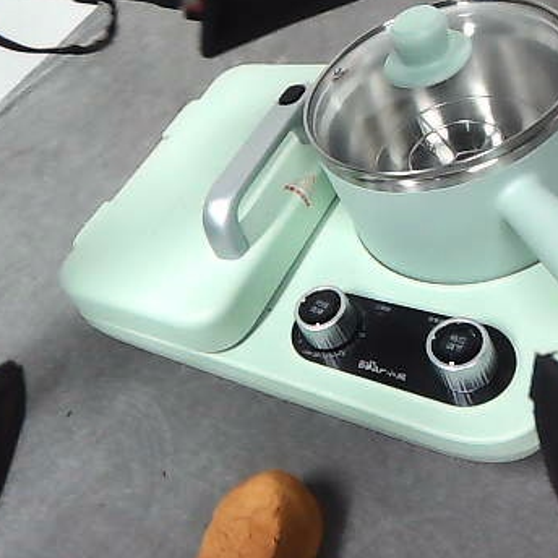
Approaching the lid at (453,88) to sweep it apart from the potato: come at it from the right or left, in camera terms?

left

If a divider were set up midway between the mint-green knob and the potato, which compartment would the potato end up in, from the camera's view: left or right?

left

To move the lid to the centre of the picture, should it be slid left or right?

left

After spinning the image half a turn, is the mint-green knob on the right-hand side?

no

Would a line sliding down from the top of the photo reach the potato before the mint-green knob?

no

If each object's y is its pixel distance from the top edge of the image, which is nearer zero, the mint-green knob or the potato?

the mint-green knob

